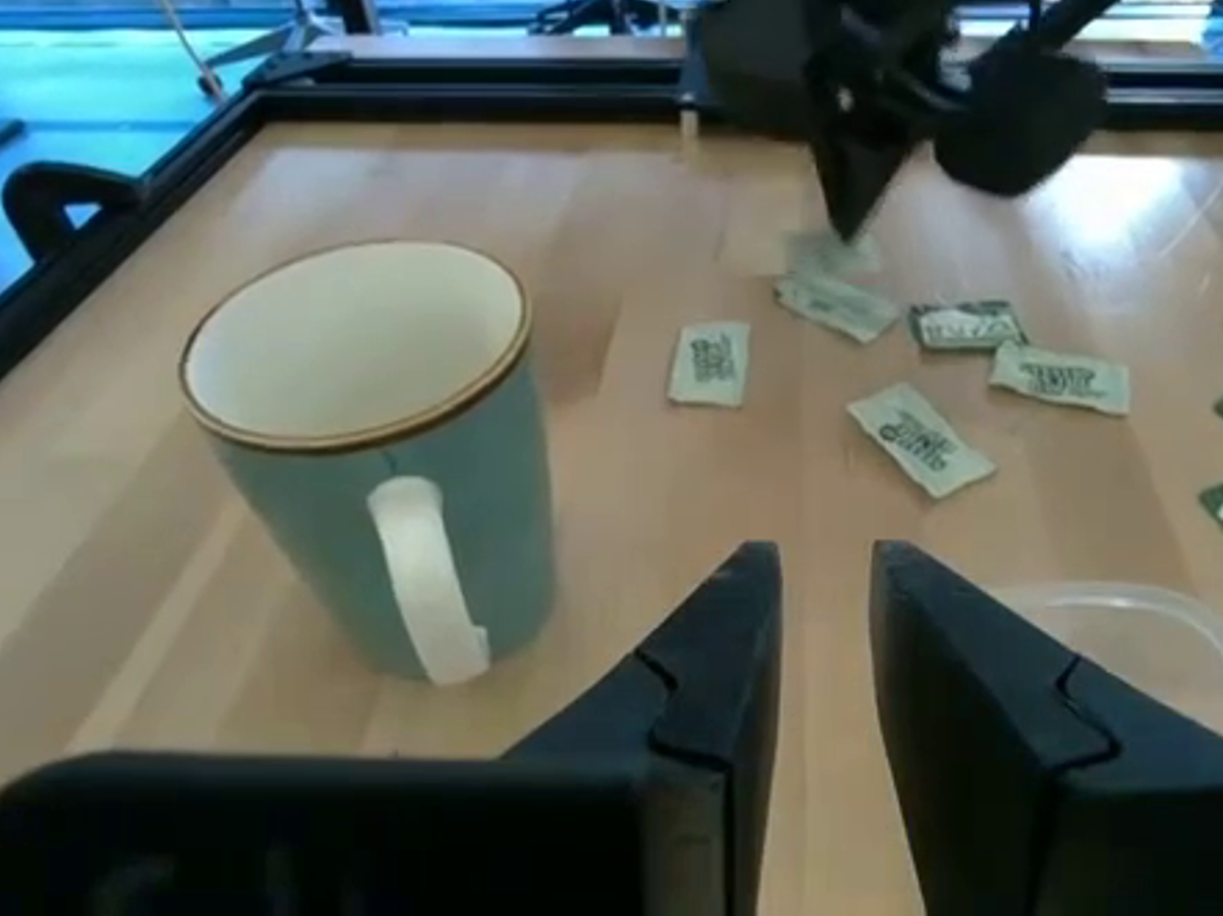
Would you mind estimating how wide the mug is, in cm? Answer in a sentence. The real-world width of the mug is close to 8.3 cm.
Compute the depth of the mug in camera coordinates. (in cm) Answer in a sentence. Along the camera's viewing axis, the mug is 24.3 cm out.
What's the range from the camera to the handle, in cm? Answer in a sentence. The camera is separated from the handle by 22.2 cm.
